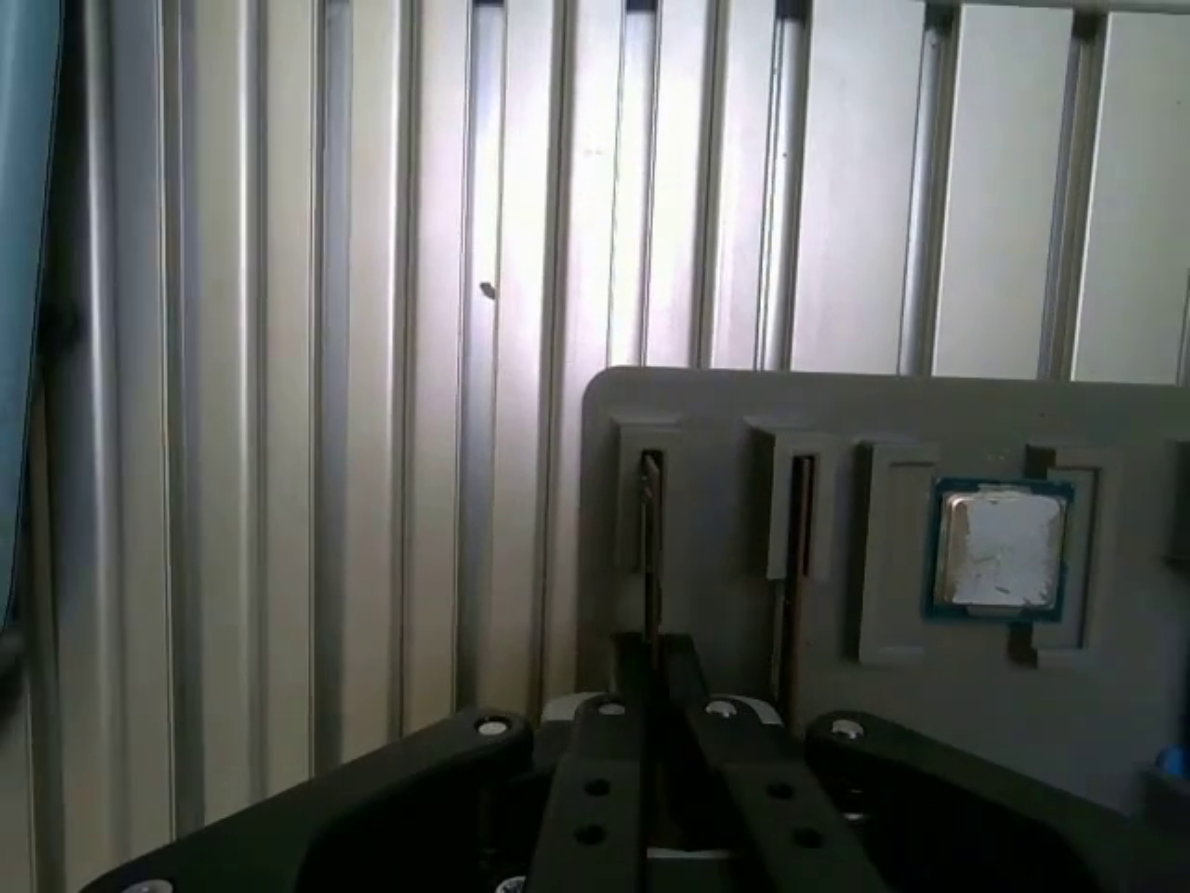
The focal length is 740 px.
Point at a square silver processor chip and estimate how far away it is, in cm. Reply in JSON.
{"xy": [1001, 534], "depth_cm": 18.5}
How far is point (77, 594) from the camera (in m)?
0.202
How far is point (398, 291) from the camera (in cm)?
19.6
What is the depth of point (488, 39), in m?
0.190
